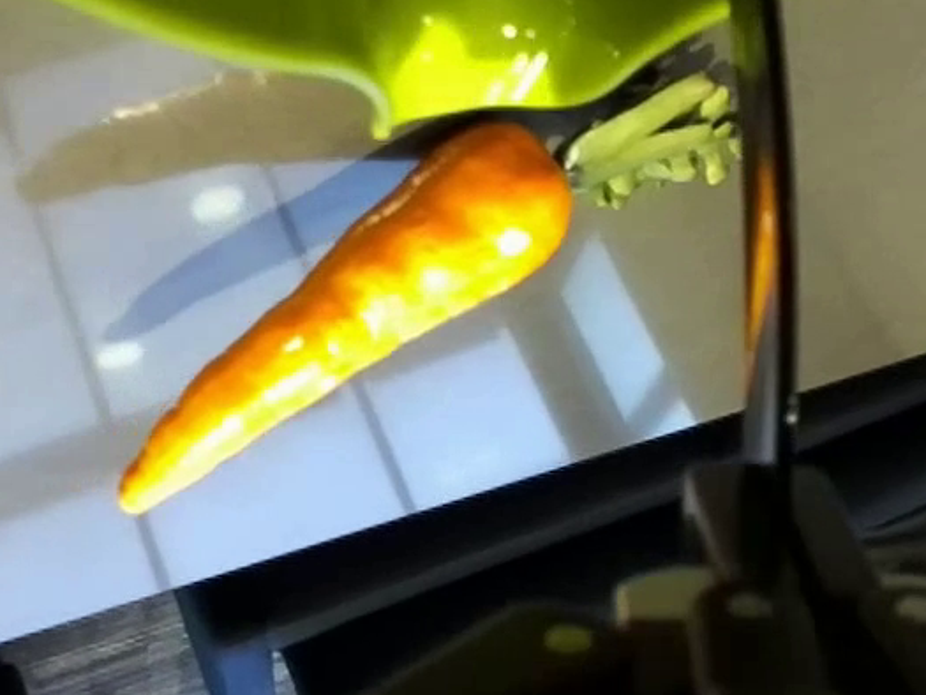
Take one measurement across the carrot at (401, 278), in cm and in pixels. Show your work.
True size ≈ 13.9 cm
Edge pixels: (125, 508), (550, 155)
Apparent size = √((550 - 125)² + (508 - 155)²) = 552 px
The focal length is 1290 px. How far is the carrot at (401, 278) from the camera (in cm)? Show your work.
Distance from the camera = focal length · true size / apparent size = 1290 · 13.9 / 552 = 32.5 cm
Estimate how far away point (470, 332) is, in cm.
45.0
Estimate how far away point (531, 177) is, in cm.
32.1
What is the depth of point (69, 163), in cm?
28.8
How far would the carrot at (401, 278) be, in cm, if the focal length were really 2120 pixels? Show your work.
Distance from the camera = focal length · true size / apparent size = 2120 · 13.9 / 552 = 53.4 cm
